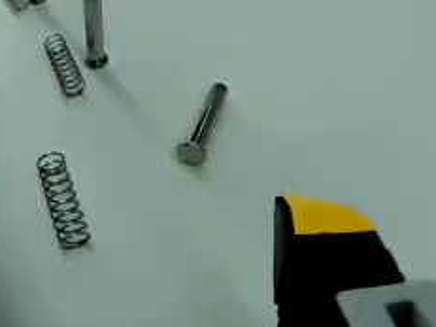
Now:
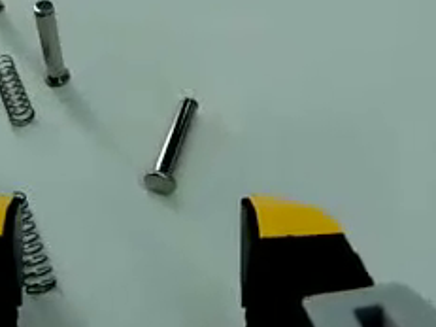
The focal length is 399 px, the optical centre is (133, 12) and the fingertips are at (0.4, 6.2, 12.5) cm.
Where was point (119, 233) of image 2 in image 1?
[151, 197]
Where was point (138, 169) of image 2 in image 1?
[170, 141]
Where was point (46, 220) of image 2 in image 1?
[82, 181]
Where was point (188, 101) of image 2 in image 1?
[219, 86]
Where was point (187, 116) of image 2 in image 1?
[218, 98]
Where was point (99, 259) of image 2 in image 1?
[130, 220]
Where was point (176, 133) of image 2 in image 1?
[207, 112]
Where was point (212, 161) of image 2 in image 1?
[236, 143]
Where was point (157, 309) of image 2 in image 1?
[183, 270]
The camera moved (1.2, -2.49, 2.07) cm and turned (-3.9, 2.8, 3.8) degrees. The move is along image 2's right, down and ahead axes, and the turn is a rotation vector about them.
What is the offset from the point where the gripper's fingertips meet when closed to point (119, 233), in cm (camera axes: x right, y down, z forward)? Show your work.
Same point in image 1: (151, 197)
Lens distortion: too large to triangulate
Depth by eye ≈ 17.0 cm
Right of the camera ≈ -0.7 cm
Down from the camera ≈ 10.6 cm
Offset = (right, down, depth) - fingertips = (-0.7, 10.6, 17.0) - (0.4, 6.2, 12.5) = (-1.1, 4.4, 4.5) cm
Between the fingers? no
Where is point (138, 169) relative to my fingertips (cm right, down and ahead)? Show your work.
Same point in image 1: (170, 141)
Lens distortion: small
With the camera's turn undone = (170, 141) rotated by (3.9, -2.8, -3.8) degrees = (157, 109)
Shift in y = 109 - 169 = -60 px
Pixels from centre = 109 - 12 = 97 px
Depth = (focal length * move down - pixels from centre * move ahead) / shift = (399 * (-2.49) - 97 * 2.07) / (-60) = (-993.51 - 200.79) / (-60) = -1194.3 / (-60) = 19.9 cm
Right of the camera ≈ 0.3 cm
Down from the camera ≈ 8.3 cm
Offset = (right, down, depth) - fingertips = (0.3, 8.3, 19.9) - (0.4, 6.2, 12.5) = (-0.1, 2.1, 7.4) cm
Between the fingers? no
